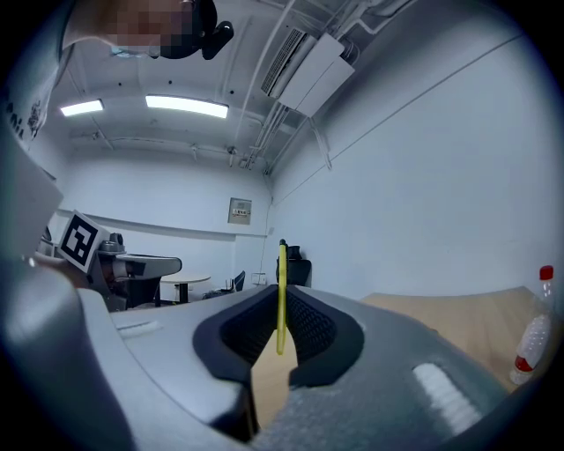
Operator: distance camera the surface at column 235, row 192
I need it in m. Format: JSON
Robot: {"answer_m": 2.65}
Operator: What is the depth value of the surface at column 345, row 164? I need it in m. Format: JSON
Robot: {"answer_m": 1.22}
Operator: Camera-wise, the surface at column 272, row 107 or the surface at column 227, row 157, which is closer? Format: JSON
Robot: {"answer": "surface at column 272, row 107"}
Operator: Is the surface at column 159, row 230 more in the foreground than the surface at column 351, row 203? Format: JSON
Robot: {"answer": false}
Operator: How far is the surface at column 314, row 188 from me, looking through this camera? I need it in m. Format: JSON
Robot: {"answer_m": 1.65}
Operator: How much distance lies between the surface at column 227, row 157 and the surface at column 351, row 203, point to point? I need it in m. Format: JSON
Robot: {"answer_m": 2.56}
